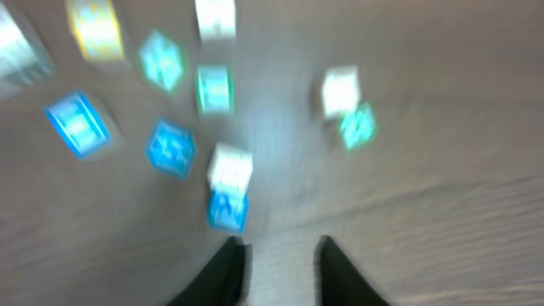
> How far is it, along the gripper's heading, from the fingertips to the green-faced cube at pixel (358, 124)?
about 183 millimeters
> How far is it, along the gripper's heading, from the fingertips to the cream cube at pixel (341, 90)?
about 199 millimeters
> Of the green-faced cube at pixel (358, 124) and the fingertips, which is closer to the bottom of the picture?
the fingertips
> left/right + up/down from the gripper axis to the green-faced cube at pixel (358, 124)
right: 84 millimeters and down: 21 millimeters
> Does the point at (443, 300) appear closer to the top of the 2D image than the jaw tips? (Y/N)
N
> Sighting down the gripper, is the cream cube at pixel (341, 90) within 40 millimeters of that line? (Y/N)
N
